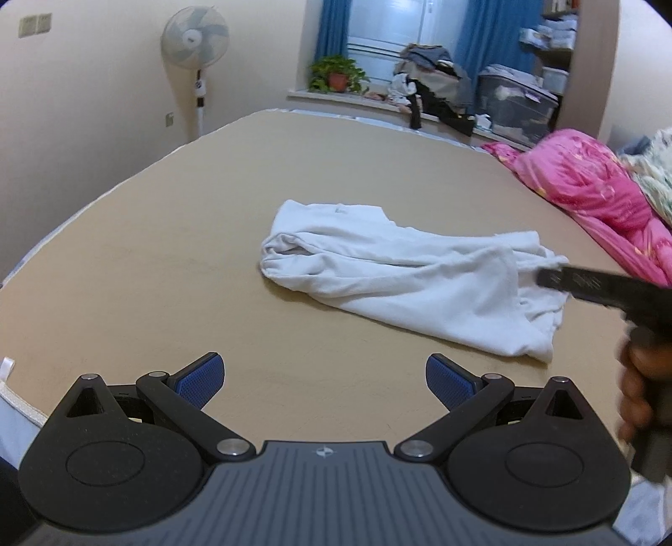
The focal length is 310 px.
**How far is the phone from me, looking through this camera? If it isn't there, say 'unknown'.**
unknown

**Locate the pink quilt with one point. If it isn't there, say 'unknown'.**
(588,189)

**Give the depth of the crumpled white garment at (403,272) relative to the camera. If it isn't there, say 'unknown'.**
From the lens, the crumpled white garment at (403,272) is about 0.396 meters away.

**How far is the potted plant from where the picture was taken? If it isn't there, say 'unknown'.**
The potted plant has a depth from the camera of 2.034 meters.

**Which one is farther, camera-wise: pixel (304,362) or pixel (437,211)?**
In terms of distance to the camera, between pixel (304,362) and pixel (437,211) the larger belongs to pixel (437,211).

